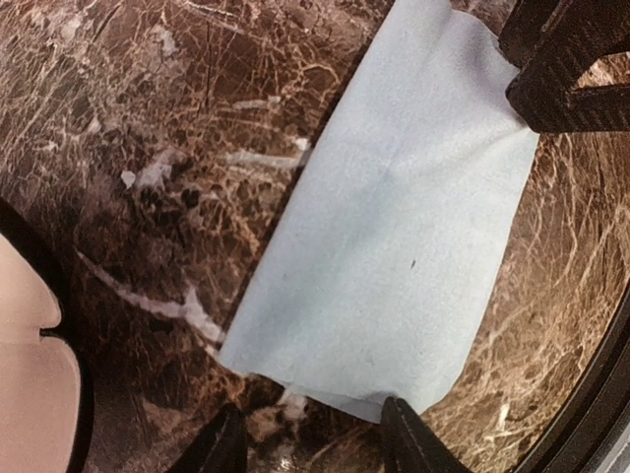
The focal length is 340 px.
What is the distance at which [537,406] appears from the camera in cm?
9.4

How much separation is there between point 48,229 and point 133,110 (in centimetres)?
5.1

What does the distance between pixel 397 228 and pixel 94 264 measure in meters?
0.095

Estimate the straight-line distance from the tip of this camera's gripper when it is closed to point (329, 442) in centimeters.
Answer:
1.3

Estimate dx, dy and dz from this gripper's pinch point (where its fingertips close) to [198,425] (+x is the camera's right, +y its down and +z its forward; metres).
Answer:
(-0.038, 0.007, 0.003)

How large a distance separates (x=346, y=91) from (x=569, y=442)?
6.42 inches

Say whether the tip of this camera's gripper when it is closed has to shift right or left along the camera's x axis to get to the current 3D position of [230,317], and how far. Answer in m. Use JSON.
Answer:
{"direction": "left", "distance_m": 0.024}

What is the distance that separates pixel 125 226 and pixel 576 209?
0.152 metres

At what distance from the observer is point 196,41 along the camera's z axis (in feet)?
0.309

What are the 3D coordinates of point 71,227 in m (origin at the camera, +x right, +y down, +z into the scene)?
(-0.079, -0.004, 0.095)

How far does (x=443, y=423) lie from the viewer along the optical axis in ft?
0.310

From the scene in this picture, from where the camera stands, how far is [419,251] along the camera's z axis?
0.308 feet

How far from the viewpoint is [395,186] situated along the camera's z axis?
0.091m

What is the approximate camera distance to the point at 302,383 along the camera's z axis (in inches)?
3.72

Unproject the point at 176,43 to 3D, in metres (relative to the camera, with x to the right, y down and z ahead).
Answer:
(-0.043, -0.064, 0.094)

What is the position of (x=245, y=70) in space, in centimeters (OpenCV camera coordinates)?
(-1.9, -5.1, 9.4)

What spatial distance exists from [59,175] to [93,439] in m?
0.099

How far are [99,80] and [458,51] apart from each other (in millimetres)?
123

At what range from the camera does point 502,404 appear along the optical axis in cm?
9.4

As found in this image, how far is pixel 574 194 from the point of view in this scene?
9.3cm

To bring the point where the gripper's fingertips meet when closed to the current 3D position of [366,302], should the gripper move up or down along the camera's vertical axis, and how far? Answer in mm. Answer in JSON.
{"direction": "up", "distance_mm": 36}

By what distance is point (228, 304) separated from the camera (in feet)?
0.311
